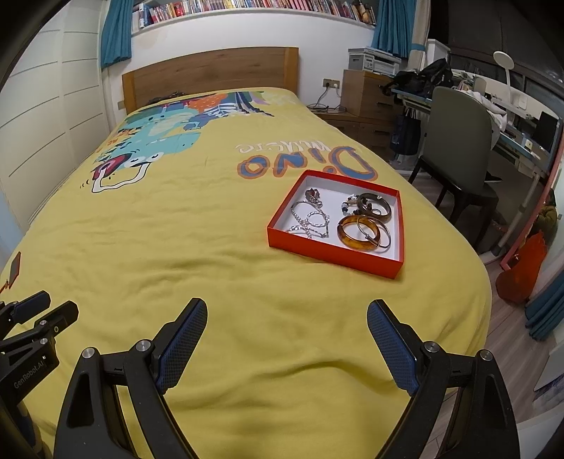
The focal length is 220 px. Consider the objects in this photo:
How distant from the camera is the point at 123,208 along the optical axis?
0.40 m

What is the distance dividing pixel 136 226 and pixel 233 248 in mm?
223

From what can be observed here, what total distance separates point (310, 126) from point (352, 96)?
1.14 metres

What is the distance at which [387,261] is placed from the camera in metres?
0.27

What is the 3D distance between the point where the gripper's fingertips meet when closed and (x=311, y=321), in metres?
0.13

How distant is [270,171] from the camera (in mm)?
503

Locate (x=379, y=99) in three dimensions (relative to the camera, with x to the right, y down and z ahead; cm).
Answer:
(78.3, -119.1, 143.3)

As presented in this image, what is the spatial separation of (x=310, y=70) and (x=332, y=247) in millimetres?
1976

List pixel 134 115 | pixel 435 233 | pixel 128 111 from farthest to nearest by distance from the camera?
pixel 128 111, pixel 134 115, pixel 435 233

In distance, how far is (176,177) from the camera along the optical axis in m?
0.48

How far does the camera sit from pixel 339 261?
0.992 ft

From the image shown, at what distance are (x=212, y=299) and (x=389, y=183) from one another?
1.598 feet

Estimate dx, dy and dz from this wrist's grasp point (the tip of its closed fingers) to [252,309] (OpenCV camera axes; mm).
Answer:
(-41, 43, 115)

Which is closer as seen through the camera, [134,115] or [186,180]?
[186,180]

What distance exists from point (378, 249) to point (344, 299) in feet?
0.39

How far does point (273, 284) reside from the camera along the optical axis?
0.911ft

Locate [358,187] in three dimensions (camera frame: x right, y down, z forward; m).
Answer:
(0.150, -0.112, 0.433)

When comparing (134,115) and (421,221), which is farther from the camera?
(134,115)

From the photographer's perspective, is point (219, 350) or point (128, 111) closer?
point (219, 350)

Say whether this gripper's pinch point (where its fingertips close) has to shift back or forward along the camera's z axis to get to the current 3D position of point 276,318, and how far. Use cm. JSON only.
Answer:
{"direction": "forward", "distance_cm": 10.6}

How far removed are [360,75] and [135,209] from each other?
1.85m

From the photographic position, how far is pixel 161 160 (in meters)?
0.57

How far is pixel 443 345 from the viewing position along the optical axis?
0.699 feet

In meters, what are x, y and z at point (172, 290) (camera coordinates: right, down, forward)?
(-0.160, 0.068, 0.268)

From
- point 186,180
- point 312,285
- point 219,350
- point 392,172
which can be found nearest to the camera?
point 219,350

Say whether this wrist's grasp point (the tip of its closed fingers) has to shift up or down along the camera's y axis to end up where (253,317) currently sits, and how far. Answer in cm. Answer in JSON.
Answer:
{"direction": "down", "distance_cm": 5.1}

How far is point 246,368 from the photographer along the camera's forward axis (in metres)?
0.19
